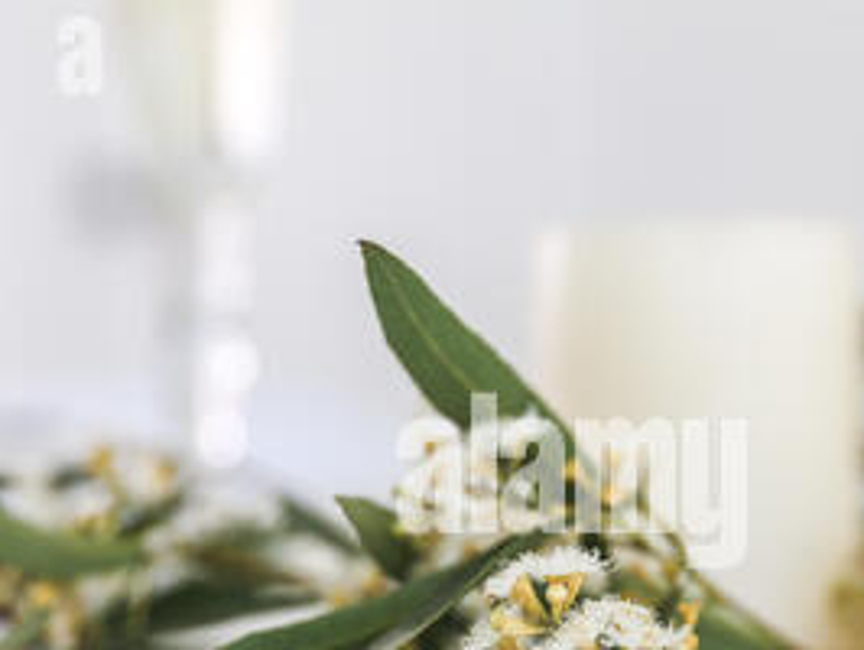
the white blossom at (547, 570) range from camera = 0.38 meters
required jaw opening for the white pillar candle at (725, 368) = 0.07 meters
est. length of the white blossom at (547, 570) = 0.02 meters
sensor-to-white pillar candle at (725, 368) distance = 0.56 meters
